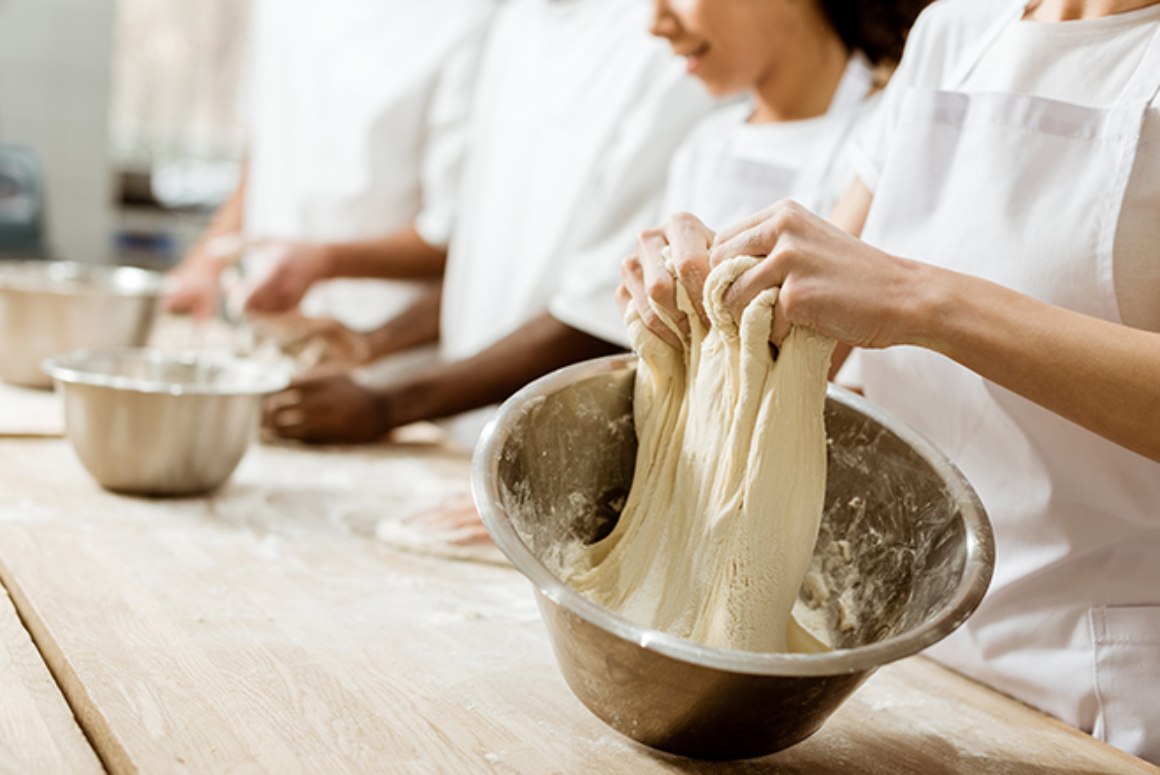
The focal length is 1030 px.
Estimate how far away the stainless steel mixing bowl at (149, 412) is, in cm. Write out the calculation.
Edge pixels: (42, 363), (283, 386)
Real size ≈ 29.3 cm
Size in pixels = √((283 - 42)² + (386 - 363)²) = 242 px
Distance from the camera = focal length × real size / size in pixels = 1030 × 29.3 / 242 = 124.7 cm
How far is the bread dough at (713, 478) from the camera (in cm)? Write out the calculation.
Edge pixels: (743, 255), (723, 648)
Real size ≈ 30.9 cm
Size in pixels = √((743 - 723)² + (648 - 255)²) = 394 px
Distance from the camera = focal length × real size / size in pixels = 1030 × 30.9 / 394 = 80.8 cm
